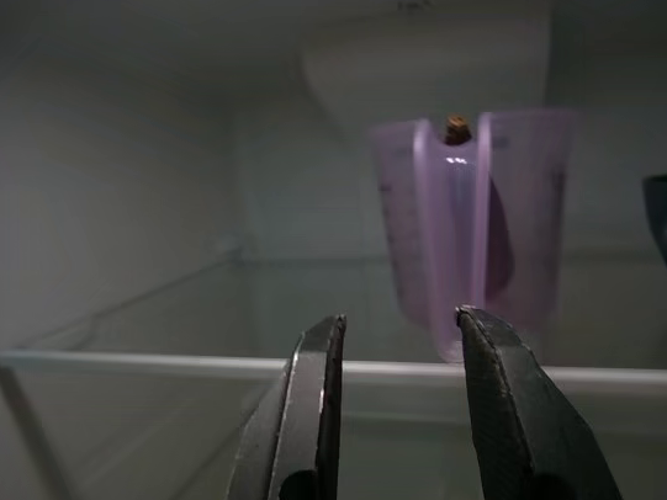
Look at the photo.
<question>Less than 14 cm between the lens and pixel 43,429?</question>
<answer>No.</answer>
<question>Tell me the distance from the viewpoint to pixel 578,432.</question>
<answer>Roughly 6.9 cm.</answer>
<question>Compare the depth of pixel 487,121 and pixel 554,394. Which is farther?</question>
<answer>Pixel 487,121.</answer>
<question>Quick one: depth of pixel 438,181?</question>
<answer>Roughly 19.6 cm.</answer>
<question>Between pixel 487,121 and pixel 43,429, how far is it?</question>
<answer>Roughly 31.5 cm.</answer>
